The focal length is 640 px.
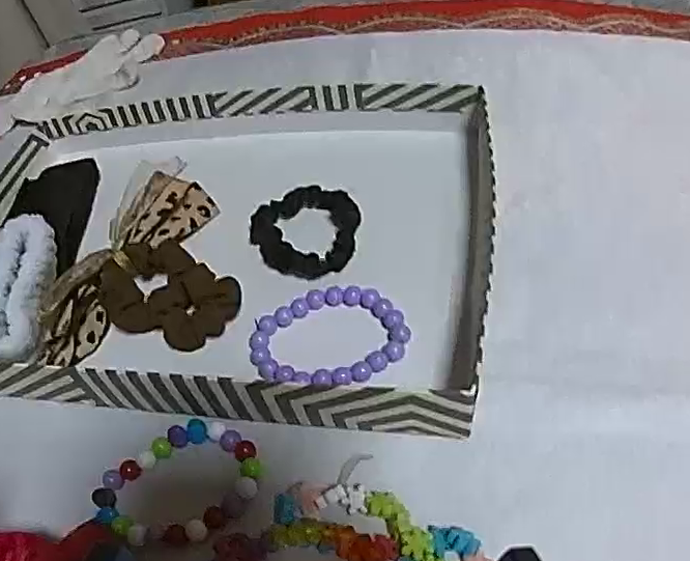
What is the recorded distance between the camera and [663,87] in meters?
0.44

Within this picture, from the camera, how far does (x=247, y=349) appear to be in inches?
12.04

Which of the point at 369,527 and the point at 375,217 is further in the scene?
the point at 375,217

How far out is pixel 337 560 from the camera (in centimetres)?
22.9

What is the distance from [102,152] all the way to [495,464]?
366 mm

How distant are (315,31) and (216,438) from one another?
1.354 feet

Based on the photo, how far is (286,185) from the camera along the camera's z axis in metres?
0.39

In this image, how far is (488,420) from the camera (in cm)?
26.4

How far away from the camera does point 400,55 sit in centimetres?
49.9

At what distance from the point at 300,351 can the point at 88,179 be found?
21.8cm

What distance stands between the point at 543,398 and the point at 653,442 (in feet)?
0.18

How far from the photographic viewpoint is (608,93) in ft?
1.42

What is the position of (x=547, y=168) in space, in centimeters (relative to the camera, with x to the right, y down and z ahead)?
(12.5, -7.2, 37.8)

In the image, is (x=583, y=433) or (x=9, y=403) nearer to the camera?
(x=583, y=433)

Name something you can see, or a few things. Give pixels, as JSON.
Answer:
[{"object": "multicoloured bead bracelet", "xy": [182, 485]}]

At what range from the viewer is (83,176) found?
0.41 m

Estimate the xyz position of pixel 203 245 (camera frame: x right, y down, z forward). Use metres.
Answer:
(-0.082, -0.022, 0.363)

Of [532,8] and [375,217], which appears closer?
[375,217]
